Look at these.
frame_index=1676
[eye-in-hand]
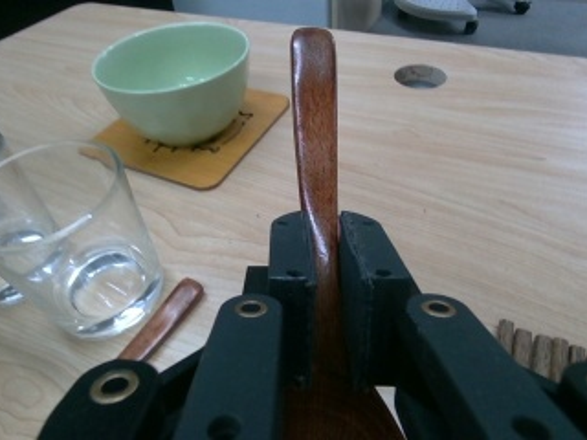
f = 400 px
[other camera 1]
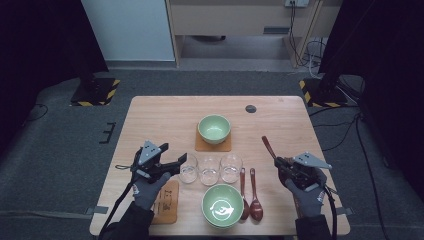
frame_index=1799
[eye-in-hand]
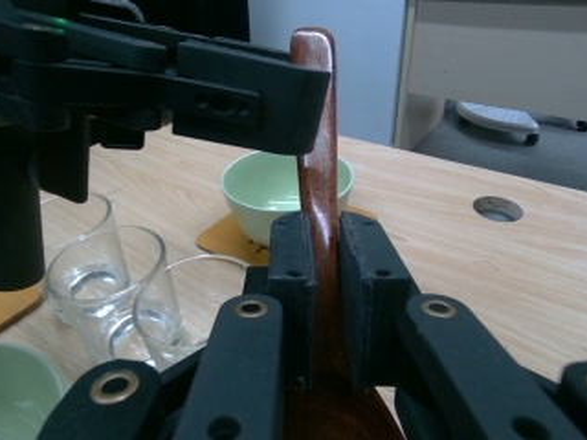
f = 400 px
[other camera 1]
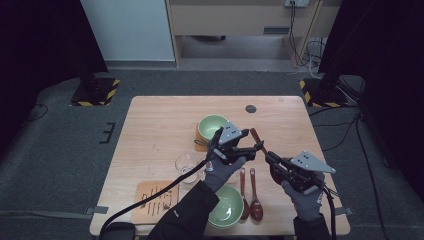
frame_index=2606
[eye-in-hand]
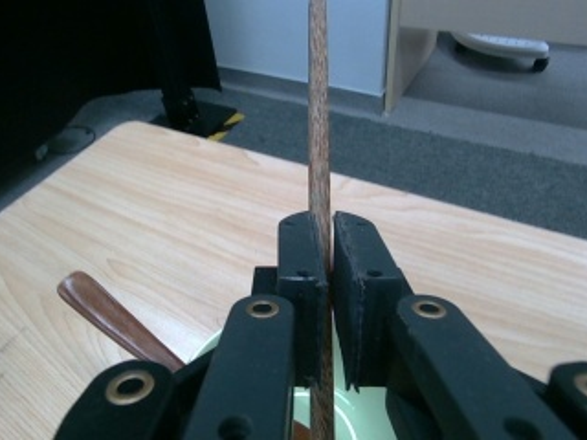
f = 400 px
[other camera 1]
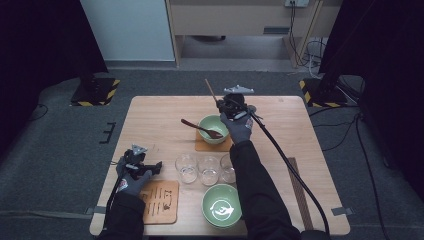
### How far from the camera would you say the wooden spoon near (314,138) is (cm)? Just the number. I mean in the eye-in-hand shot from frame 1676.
11.1

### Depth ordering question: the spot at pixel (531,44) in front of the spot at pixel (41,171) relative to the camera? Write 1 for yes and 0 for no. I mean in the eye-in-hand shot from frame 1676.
0

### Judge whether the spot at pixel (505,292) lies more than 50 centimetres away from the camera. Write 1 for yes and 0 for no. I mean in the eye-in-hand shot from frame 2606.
0

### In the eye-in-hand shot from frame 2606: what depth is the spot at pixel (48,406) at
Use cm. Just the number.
26.5

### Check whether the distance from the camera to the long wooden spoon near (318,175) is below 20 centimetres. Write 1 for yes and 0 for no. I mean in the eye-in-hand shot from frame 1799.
1

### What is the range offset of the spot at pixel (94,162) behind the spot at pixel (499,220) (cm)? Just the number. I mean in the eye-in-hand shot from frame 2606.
11.5

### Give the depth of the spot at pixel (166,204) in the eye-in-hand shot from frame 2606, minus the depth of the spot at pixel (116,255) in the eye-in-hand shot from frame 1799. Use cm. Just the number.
9.8

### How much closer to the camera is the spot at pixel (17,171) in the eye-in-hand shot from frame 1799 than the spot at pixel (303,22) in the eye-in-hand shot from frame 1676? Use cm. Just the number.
144.0

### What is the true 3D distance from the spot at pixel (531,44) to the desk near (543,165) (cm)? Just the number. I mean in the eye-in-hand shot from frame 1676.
175.1

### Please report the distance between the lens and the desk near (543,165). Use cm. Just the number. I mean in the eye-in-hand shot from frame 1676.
29.1

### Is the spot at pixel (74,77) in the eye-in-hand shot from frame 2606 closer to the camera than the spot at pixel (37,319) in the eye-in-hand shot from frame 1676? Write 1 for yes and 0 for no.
0

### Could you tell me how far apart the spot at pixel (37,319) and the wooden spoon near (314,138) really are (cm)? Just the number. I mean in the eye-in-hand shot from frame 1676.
21.1

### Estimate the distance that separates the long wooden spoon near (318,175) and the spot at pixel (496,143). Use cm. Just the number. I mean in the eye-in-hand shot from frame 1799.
203.6

